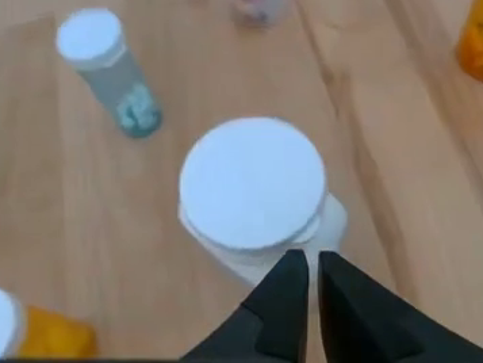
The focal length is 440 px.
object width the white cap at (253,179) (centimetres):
3.8
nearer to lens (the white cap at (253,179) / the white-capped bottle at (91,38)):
white cap
